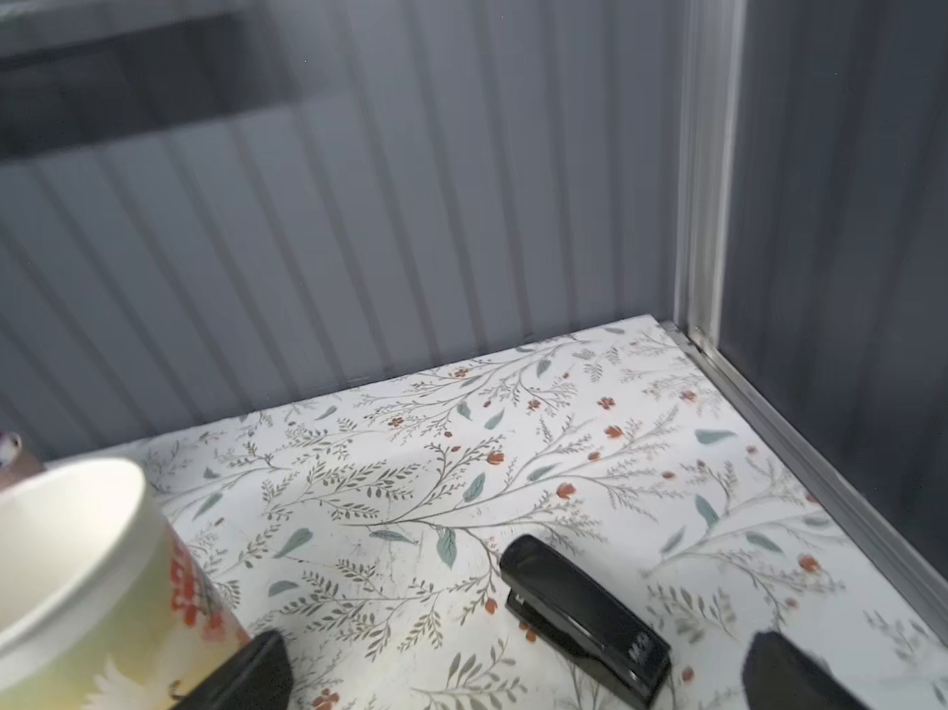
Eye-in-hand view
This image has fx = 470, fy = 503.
If the gripper were to line up with the glossy black plastic stapler at pixel 583,625, would it shift left or right?
right
